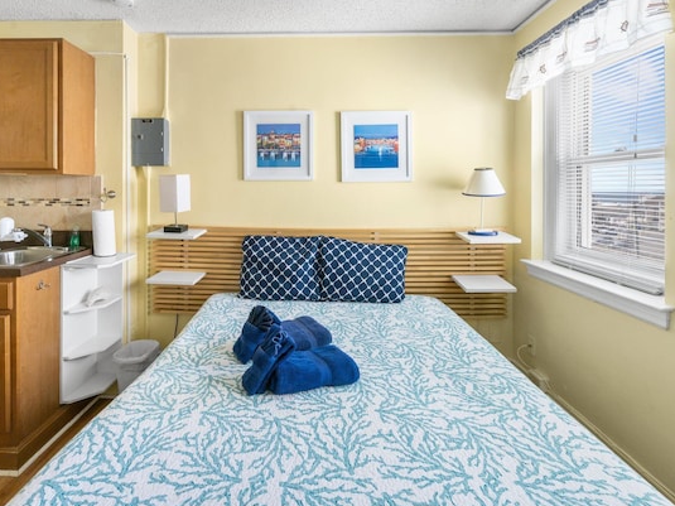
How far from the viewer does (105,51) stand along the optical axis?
2.95 m

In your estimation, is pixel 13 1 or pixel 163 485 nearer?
pixel 163 485

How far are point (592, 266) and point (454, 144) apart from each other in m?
1.18

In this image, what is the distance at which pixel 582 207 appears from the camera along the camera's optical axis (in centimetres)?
275

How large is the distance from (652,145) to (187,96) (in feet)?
8.81

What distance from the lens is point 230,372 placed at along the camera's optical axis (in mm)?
1705

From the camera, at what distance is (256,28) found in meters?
3.09

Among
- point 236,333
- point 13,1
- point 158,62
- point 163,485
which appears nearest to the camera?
point 163,485

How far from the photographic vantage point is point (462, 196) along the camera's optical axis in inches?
129

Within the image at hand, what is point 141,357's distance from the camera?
109 inches

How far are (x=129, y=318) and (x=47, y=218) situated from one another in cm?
83

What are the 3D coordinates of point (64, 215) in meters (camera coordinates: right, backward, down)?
(-1.77, -2.99, -0.25)

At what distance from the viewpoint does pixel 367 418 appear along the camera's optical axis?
4.54ft

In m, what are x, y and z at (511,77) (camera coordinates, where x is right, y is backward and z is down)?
(1.07, -3.01, -1.09)

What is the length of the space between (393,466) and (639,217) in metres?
1.82

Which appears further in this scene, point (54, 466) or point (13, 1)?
point (13, 1)

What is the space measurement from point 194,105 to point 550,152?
232 centimetres

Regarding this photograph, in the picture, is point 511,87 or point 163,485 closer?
point 163,485

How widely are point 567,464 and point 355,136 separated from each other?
2455mm

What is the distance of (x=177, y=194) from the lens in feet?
9.25

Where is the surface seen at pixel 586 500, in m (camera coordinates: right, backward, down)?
(0.53, -1.03, 0.53)

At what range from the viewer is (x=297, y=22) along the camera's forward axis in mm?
3001

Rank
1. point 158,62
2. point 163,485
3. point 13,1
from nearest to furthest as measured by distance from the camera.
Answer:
point 163,485 < point 13,1 < point 158,62
